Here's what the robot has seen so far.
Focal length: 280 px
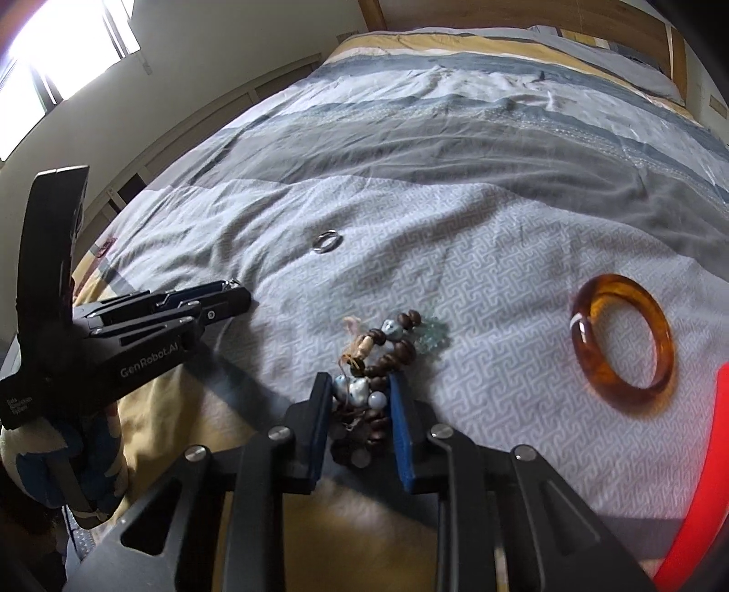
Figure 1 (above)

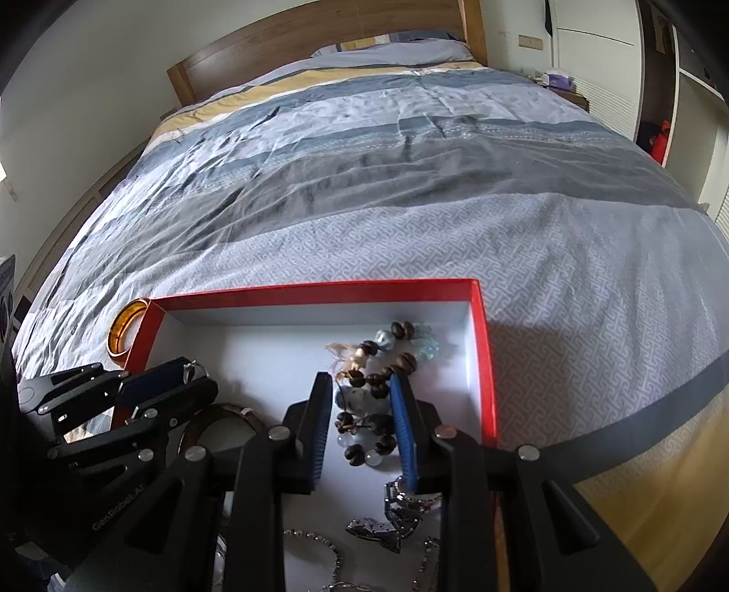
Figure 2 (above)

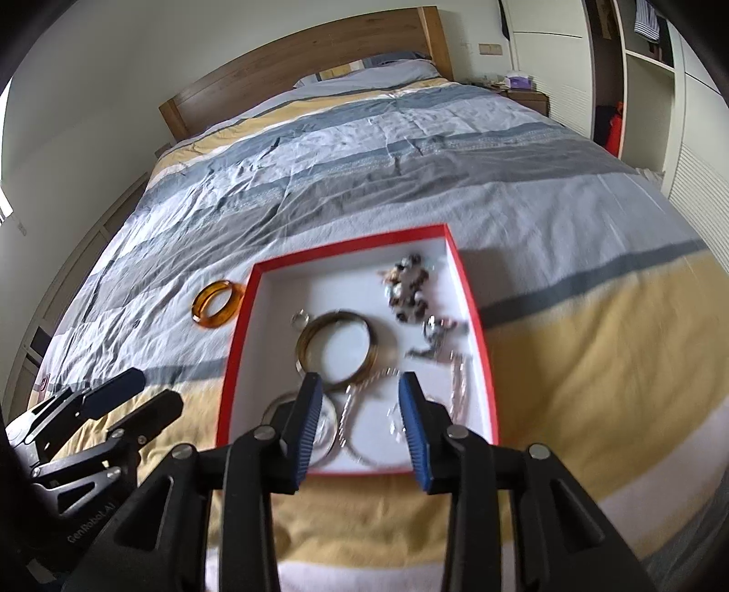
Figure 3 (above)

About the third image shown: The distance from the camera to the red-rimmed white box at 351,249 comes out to 27.8 cm.
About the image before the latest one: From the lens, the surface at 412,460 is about 6.8 cm away.
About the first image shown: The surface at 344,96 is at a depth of 44.9 cm.
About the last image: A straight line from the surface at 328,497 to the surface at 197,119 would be 209.5 cm long.
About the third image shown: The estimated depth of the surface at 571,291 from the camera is 20.5 cm.
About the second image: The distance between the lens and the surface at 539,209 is 17.8 cm.
